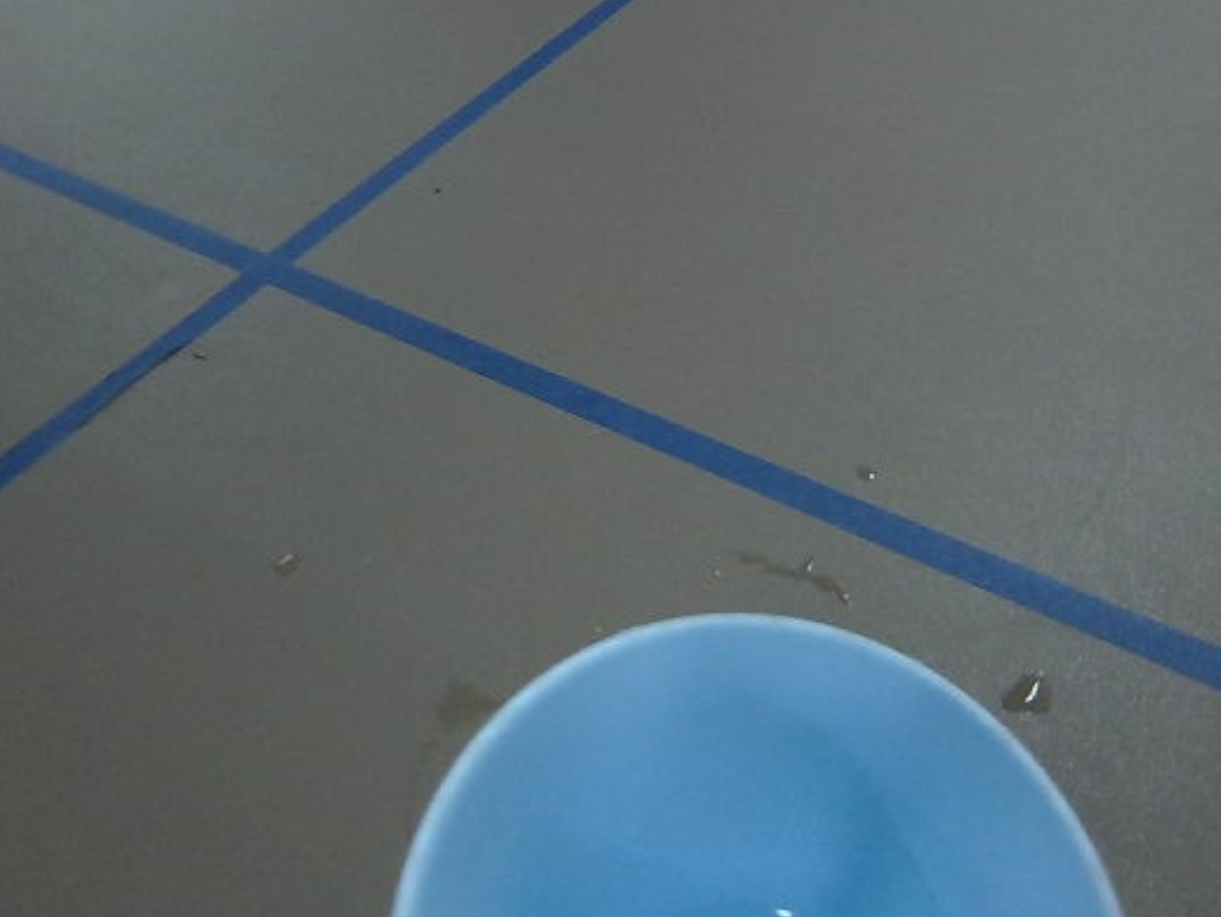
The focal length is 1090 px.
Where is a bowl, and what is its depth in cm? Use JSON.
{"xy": [729, 807], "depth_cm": 17.3}
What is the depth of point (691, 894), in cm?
17.9
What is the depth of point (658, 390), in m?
0.289
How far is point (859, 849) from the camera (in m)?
0.172
